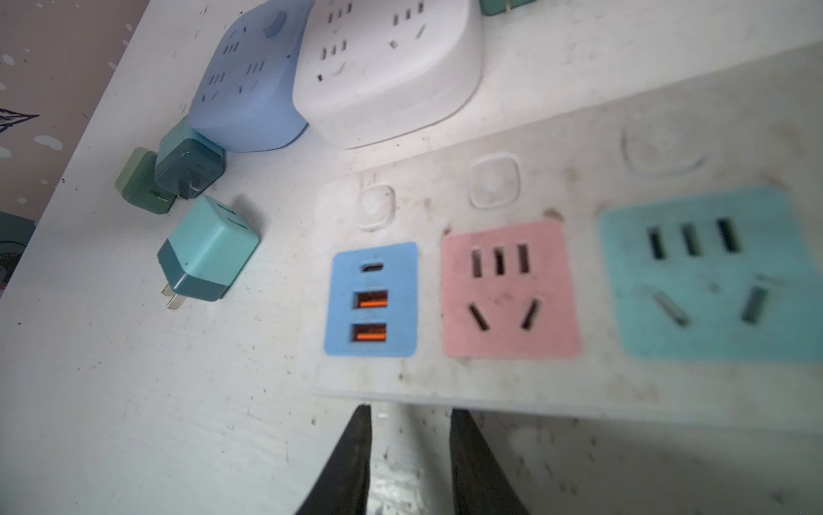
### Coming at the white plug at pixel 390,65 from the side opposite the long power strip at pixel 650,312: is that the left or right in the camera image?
left

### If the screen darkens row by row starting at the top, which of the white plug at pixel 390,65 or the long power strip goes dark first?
the white plug

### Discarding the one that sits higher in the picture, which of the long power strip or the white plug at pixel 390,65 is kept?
the long power strip

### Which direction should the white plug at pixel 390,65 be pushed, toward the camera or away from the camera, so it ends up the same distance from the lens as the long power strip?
toward the camera

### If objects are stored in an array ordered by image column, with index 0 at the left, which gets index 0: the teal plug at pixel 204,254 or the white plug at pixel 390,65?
the teal plug

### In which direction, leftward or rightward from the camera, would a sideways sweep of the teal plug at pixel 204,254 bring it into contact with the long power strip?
rightward

